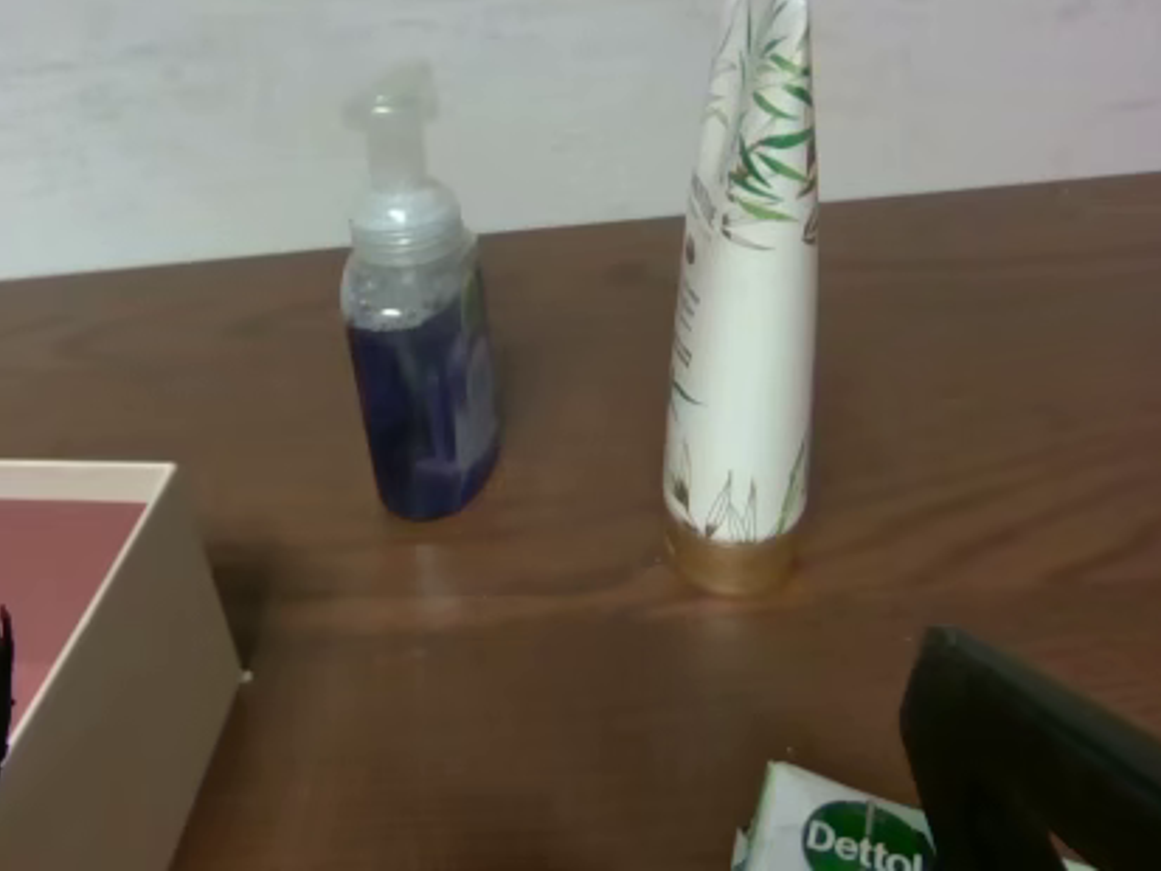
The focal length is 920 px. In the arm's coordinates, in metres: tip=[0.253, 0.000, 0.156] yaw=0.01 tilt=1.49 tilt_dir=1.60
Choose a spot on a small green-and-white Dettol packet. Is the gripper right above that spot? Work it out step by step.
Small green-and-white Dettol packet: pixel (827, 827)
Going straight down, the gripper lands: below the image
Gap right in the image: about 0.069 m
Gap up in the image: about 0.069 m
Image right, in the arm's axes = (cos(yaw), sin(yaw)) = (cos(0.01), sin(0.01)) = (1.000, 0.010)
Image up, in the arm's axes = (-sin(yaw), cos(yaw)) = (-0.010, 1.000)
Move = gap right * image right + gap up * image up = 0.069 * (1.000, 0.010) + 0.069 * (-0.010, 1.000) = (0.068, 0.070) m
Target = tip + move = (0.253, 0.000) + (0.068, 0.070) = (0.321, 0.070) m
Length of the move = sqrt(0.068^2 + 0.070^2) = 0.098 m
Lined up (within 0.02 m)? 0.098 >= 0.02, so no
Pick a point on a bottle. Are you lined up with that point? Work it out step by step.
Bottle: pixel (414, 296)
Going straight down, the gripper lands: below the image
Gap right in the image: about -0.025 m
Gap up in the image: about 0.230 m
Image right, in the arm's axes = (cos(yaw), sin(yaw)) = (cos(0.01), sin(0.01)) = (1.000, 0.010)
Image up, in the arm's axes = (-sin(yaw), cos(yaw)) = (-0.010, 1.000)
Move = gap right * image right + gap up * image up = -0.025 * (1.000, 0.010) + 0.230 * (-0.010, 1.000) = (-0.027, 0.230) m
Target = tip + move = (0.253, 0.000) + (-0.027, 0.230) = (0.226, 0.230) m
Length of the move = sqrt((-0.027)^2 + 0.230^2) = 0.232 m
Lined up (within 0.02 m)? 0.232 >= 0.02, so no
